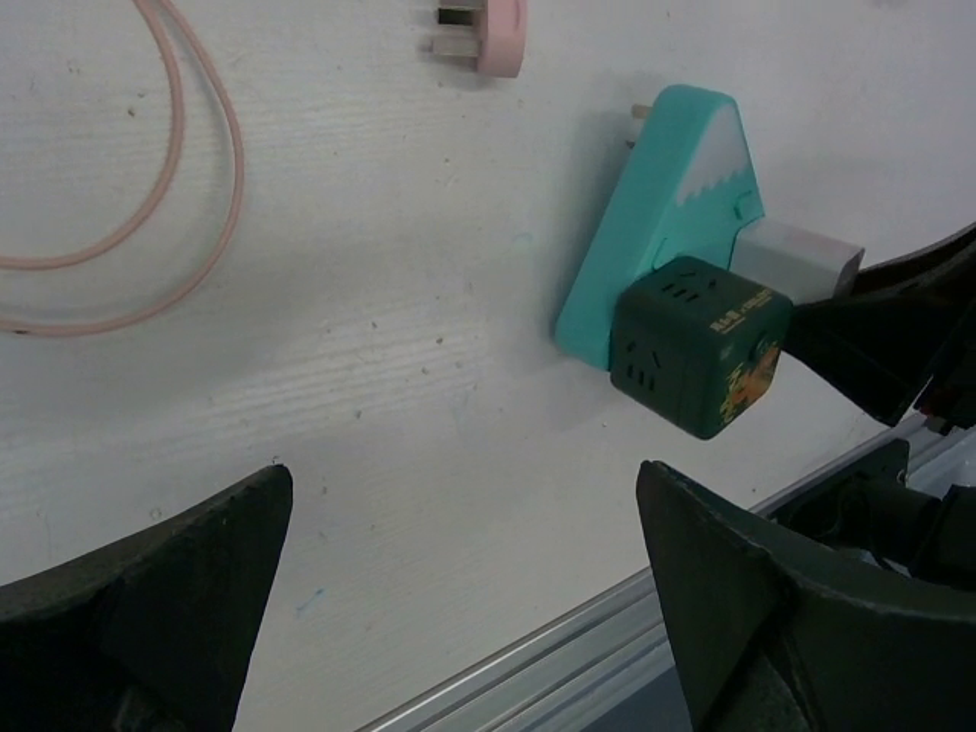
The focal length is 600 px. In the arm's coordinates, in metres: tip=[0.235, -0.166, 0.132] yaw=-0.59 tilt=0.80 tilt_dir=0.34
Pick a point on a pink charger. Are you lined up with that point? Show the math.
Pink charger: pixel (490, 26)
Where the gripper would land if it went straight down: (320, 373)
Error right in the picture ~ 0.064 m
Error up in the picture ~ 0.136 m
Picture right, in the arm's axes = (cos(yaw), sin(yaw)) = (cos(-0.59), sin(-0.59)) = (0.831, -0.556)
Picture up, in the arm's axes = (-sin(yaw), cos(yaw)) = (0.556, 0.831)
Move = error right * picture right + error up * picture up = 0.064 * (0.831, -0.556) + 0.136 * (0.556, 0.831) = (0.129, 0.077) m
New position = tip + move = (0.235, -0.166) + (0.129, 0.077) = (0.364, -0.089) m
Length of the move = sqrt(0.129**2 + 0.077**2) = 0.150 m
Lined up (within 0.02 m)? 0.150 >= 0.02, so no
